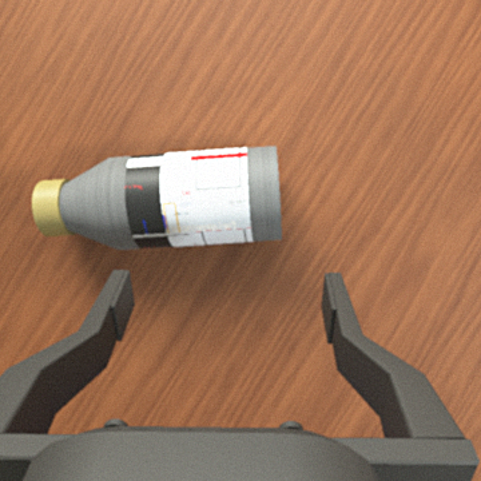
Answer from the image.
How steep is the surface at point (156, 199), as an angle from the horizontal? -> 4°.
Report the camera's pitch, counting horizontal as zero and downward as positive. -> 86°.
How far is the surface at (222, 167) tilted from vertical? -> 60°.
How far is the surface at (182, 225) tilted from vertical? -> 54°.
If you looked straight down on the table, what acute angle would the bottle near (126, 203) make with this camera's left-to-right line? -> 4°.
